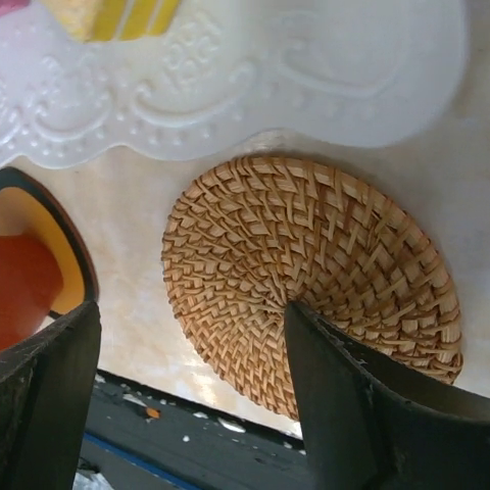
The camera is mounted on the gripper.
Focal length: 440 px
**Question:** From the gripper's fingertips, which is farther away: the stand located at column 181, row 92 or the woven coaster located at column 303, row 255? Format: JSON
**Answer:** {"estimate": "stand"}

**Question:** Is the end effector's horizontal position to the right of the dark coaster located at column 40, row 229? Format: JSON
**Answer:** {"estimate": true}

**Question:** Taking the stand located at column 181, row 92 as the reference, is the dark coaster located at column 40, row 229 farther or closer from the camera's point of view? Format: JSON
**Answer:** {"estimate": "farther"}

**Question:** In the image, going from the stand located at column 181, row 92 to the dark coaster located at column 40, row 229, is the direction up or down? Format: JSON
**Answer:** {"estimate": "down"}

